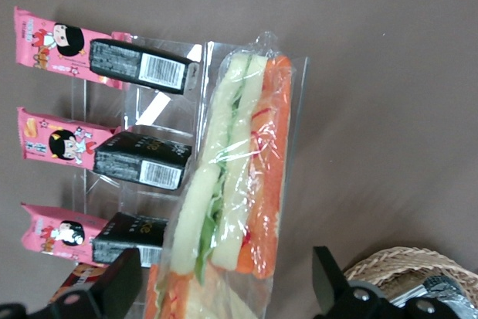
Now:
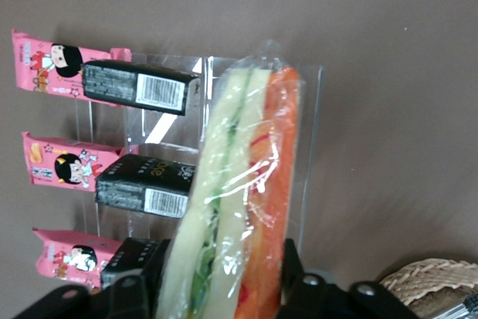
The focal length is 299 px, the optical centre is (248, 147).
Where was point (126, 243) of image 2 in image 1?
[116, 216]
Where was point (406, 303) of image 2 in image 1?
[373, 284]
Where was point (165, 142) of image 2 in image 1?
[157, 124]
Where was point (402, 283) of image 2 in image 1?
[371, 267]
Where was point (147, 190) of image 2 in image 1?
[144, 162]
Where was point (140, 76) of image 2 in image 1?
[144, 55]
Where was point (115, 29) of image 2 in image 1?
[114, 15]
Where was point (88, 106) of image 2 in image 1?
[83, 88]
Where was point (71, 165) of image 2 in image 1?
[65, 141]
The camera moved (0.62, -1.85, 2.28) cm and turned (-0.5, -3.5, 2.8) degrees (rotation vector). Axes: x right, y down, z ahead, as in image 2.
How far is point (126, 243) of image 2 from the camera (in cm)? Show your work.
Match in image 1: (116, 216)
Lens distortion: small
Without the rotation = (116, 216) rotated by (0.5, 3.5, -2.8) degrees = (141, 217)
Parallax in y = 217 - 243 = -26 px
Pixels from centre = 217 - 147 = 70 px
Depth = (focal length · move down - pixels from centre · move ahead) / parallax = (299 · (-1.85) - 70 · 2.28) / (-26) = (-553.15 - 159.6) / (-26) = -712.75 / (-26) = 27.4 cm
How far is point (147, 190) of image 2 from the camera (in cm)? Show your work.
Match in image 1: (144, 162)
Lens distortion: small
Without the rotation = (144, 162) rotated by (0.5, 3.5, -2.8) degrees = (165, 164)
Parallax in y = 164 - 190 = -26 px
Pixels from centre = 164 - 147 = 17 px
Depth = (focal length · move down - pixels from centre · move ahead) / parallax = (299 · (-1.85) - 17 · 2.28) / (-26) = (-553.15 - 38.76) / (-26) = -591.91 / (-26) = 22.8 cm
